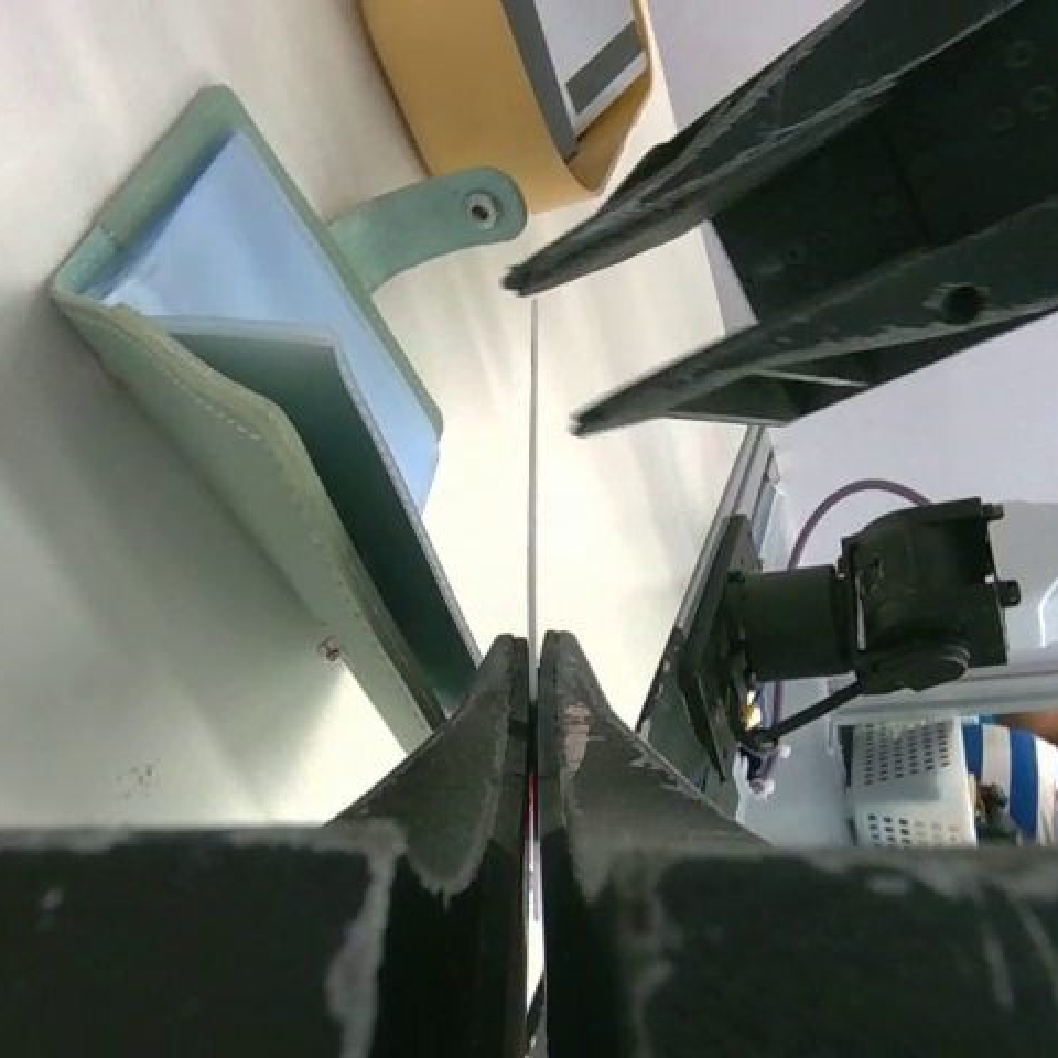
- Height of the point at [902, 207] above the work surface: 133 millimeters.
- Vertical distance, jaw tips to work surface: 70 millimeters.
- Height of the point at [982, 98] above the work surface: 152 millimeters.
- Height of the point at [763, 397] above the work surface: 94 millimeters.
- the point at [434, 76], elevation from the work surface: 17 millimeters.
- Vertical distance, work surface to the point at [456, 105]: 21 millimeters.
